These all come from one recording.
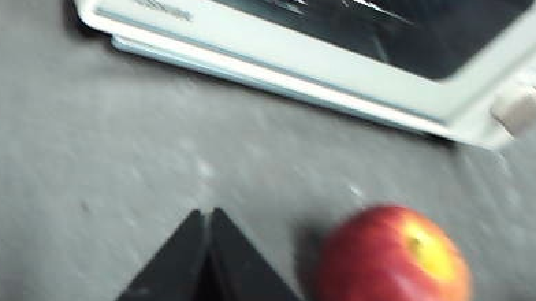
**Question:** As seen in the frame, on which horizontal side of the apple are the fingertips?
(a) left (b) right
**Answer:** (a) left

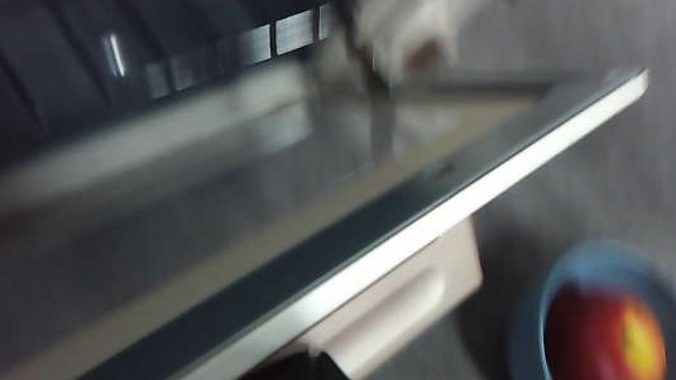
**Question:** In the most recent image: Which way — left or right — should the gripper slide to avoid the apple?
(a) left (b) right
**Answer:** (a) left

